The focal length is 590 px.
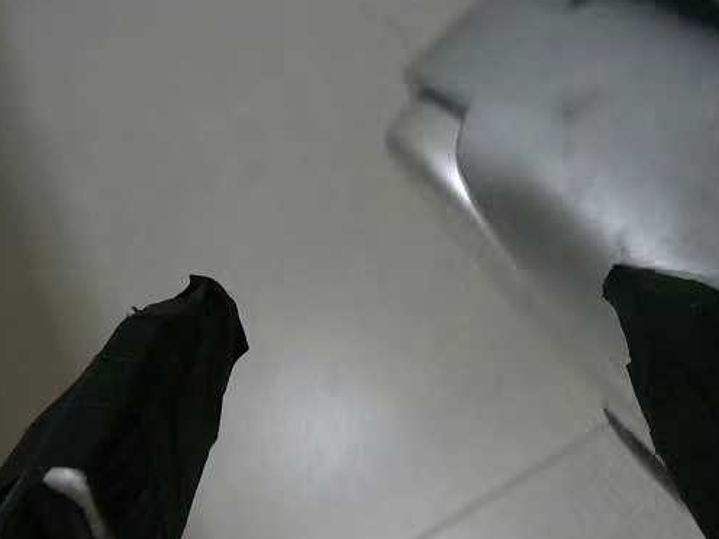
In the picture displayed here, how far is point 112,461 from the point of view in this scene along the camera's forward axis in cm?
6.4

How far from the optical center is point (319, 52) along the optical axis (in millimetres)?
474

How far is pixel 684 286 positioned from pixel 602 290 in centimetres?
3.0

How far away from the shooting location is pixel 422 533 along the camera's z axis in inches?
16.52

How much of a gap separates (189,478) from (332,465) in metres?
0.379

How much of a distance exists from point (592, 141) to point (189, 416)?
88 mm

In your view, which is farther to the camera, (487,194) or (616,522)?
(616,522)

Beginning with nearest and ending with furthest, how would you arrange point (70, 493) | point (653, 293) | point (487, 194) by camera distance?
point (70, 493) → point (653, 293) → point (487, 194)

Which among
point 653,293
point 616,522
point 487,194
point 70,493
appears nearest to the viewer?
point 70,493

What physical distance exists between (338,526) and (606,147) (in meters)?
0.389

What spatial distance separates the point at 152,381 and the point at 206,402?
18 millimetres

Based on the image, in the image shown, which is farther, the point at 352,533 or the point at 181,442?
the point at 352,533

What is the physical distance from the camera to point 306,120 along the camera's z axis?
18.51 inches

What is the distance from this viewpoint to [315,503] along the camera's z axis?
0.439 metres

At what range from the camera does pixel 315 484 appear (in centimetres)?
44.2

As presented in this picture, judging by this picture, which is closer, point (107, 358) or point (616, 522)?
point (107, 358)

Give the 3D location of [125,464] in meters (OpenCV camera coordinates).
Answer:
(-0.026, 0.021, 0.066)

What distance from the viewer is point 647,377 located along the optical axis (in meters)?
0.088

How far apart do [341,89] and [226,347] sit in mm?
399

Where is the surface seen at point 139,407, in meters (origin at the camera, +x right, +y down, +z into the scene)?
(-0.025, 0.016, 0.068)

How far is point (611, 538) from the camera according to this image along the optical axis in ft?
1.337

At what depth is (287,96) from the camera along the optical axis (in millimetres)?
479

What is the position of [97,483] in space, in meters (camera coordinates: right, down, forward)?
(-0.027, 0.022, 0.062)
